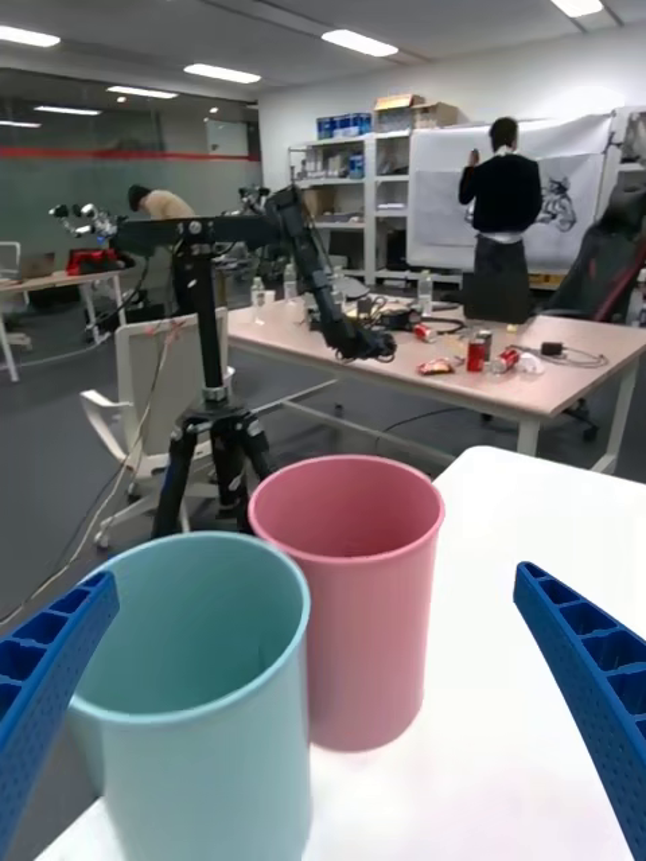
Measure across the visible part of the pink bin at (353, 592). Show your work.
True size ≈ 26.0 cm
Edge pixels: (331, 457), (406, 726)
Size in the image = √((406 - 331)² + (726 - 457)²) = 279 px
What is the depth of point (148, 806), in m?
0.295
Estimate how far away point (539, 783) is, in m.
0.440
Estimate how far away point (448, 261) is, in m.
6.172
